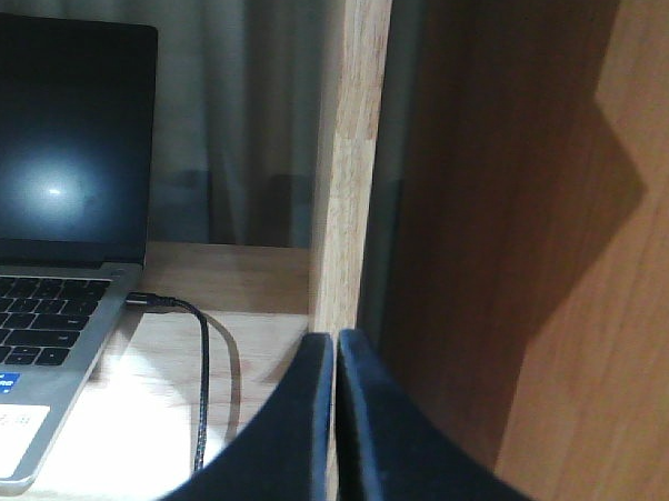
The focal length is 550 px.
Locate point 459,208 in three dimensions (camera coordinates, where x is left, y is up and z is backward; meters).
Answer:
(-0.120, 0.041, -0.532)

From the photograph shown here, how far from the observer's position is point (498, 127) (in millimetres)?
455

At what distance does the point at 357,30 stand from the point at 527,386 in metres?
0.298

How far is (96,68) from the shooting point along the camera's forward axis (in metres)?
0.497

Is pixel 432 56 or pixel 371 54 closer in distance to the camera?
pixel 371 54

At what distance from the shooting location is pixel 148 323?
0.450 meters

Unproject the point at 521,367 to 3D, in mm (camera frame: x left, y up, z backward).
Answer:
(-138, -86, -412)

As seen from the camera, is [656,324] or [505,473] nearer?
[656,324]

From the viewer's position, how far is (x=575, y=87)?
34.9cm

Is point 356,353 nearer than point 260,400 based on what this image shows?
Yes

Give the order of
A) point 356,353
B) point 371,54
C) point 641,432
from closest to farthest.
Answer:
point 356,353
point 371,54
point 641,432

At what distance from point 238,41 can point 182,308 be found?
0.940 feet

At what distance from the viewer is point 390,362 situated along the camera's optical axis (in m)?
0.759

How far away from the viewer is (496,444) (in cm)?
45.6

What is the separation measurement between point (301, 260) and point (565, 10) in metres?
0.336

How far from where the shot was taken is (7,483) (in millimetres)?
314

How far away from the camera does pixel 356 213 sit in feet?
0.772

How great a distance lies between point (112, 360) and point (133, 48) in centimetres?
28.9

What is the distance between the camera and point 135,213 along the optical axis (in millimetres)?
517

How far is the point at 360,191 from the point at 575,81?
202mm

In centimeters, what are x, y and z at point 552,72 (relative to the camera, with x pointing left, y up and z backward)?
(-14.9, 12.1, -37.6)

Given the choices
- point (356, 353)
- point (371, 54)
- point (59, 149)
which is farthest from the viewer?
point (59, 149)

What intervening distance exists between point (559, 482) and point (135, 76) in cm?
47.3
